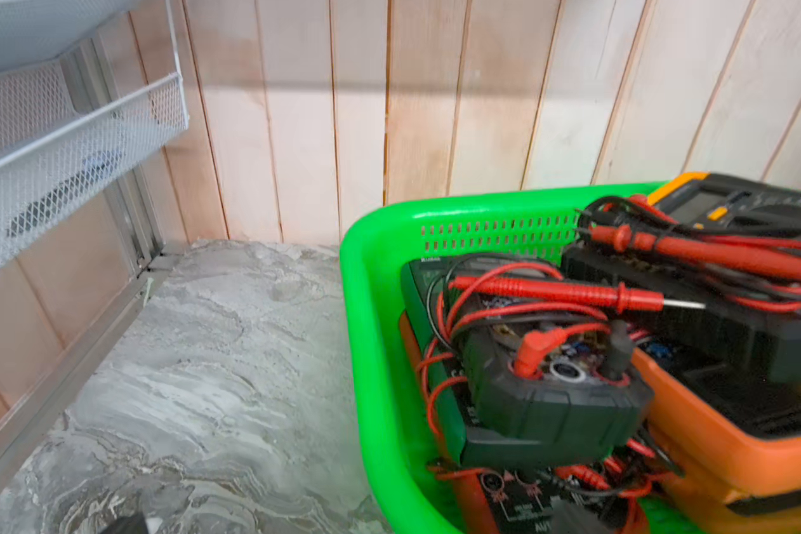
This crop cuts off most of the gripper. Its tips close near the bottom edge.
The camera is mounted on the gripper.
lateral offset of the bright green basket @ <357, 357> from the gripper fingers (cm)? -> Roughly 0.3 cm to the right for the bright green basket @ <357, 357>.
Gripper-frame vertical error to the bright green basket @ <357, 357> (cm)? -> The up/down offset of the bright green basket @ <357, 357> from the tool axis, in the tool frame, is 3.9 cm down.
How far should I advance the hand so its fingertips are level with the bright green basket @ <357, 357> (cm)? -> 11.3 cm along the approach axis.
